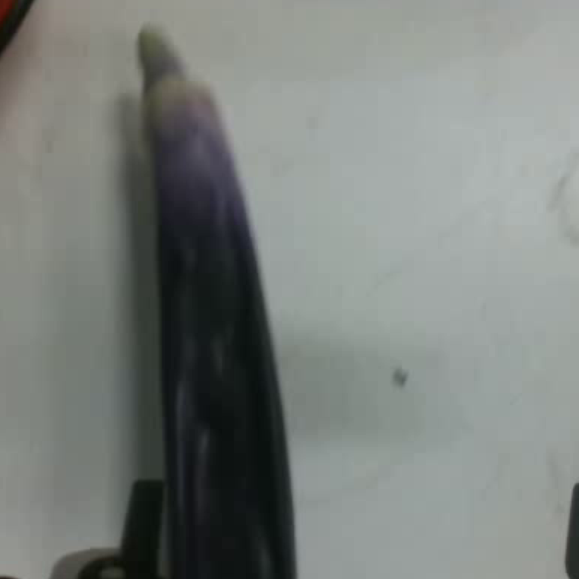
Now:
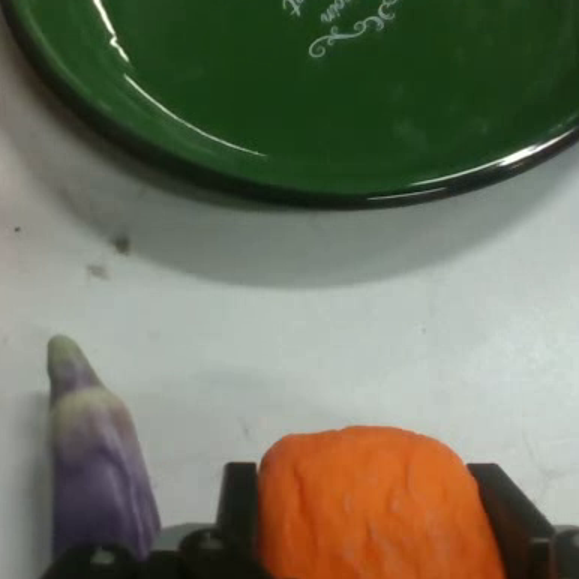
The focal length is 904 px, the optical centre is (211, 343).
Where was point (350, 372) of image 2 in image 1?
[401, 75]
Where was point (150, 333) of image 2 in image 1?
[219, 41]
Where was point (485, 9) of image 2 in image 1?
out of view
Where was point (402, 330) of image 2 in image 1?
[449, 36]
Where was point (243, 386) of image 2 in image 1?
[305, 89]
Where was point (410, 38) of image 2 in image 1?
out of view
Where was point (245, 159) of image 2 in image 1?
out of view
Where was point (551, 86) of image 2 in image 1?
out of view
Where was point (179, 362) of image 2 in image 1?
[246, 67]
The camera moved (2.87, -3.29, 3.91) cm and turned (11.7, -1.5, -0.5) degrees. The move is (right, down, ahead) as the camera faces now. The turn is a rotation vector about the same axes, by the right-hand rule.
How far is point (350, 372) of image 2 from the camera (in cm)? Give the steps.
Same point in image 1: (401, 75)
Lens distortion: small
Without the rotation = (401, 75) rotated by (-11.7, 1.5, 0.5) degrees = (420, 268)
Parallax in y = 268 - 372 = -104 px
Pixels from centre = 268 - 343 = -75 px
Depth = (focal length * move down - pixels from centre * move ahead) / parallax = (904 * (-3.29) - (-75) * 3.91) / (-104) = (-2974.16 - (-293.25)) / (-104) = -2680.91 / (-104) = 25.8 cm
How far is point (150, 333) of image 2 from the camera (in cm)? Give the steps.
Same point in image 1: (219, 41)
Lens distortion: small
Without the rotation = (219, 41) rotated by (-11.7, 1.5, 0.5) degrees = (244, 236)
Parallax in y = 236 - 333 = -97 px
Pixels from centre = 236 - 343 = -107 px
Depth = (focal length * move down - pixels from centre * move ahead) / parallax = (904 * (-3.29) - (-107) * 3.91) / (-97) = (-2974.16 - (-418.37)) / (-97) = -2555.79 / (-97) = 26.3 cm
